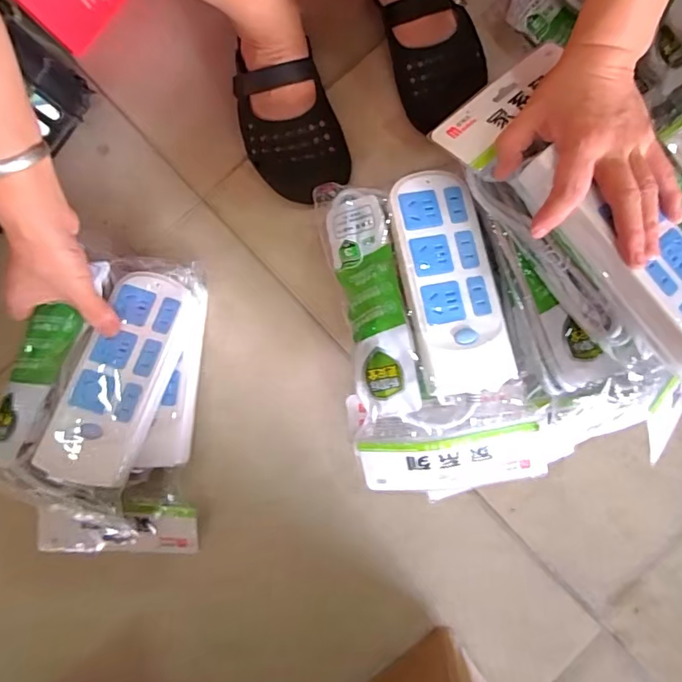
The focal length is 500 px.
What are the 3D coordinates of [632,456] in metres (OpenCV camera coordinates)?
(0.294, 0.115, 0.483)

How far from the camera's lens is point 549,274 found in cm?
37.2

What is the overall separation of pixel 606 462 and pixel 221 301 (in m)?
0.433

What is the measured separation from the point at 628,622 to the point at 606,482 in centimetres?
12.7

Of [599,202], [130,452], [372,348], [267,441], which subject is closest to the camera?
[599,202]

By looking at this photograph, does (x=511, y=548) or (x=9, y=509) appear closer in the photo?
(x=511, y=548)

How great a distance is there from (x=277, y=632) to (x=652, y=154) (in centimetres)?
50.7

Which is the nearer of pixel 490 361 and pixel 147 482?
pixel 490 361

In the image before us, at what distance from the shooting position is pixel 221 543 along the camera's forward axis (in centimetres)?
51.8

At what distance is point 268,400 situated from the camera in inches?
20.99

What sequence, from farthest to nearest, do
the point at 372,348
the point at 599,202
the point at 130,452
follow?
1. the point at 130,452
2. the point at 372,348
3. the point at 599,202

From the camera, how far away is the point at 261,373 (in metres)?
0.539

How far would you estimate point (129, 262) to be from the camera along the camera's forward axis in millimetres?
516

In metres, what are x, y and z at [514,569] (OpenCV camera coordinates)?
(0.171, 0.219, 0.490)

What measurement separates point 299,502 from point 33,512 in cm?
27.3

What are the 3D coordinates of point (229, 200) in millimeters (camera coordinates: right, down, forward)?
(-122, -159, 556)

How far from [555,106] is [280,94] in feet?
0.941

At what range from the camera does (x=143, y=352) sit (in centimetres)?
48.6

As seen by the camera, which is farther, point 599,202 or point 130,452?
point 130,452

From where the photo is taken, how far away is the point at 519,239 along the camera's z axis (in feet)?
1.260

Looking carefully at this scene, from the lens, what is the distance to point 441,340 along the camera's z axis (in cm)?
40.1

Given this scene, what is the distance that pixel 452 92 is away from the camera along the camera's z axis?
495mm
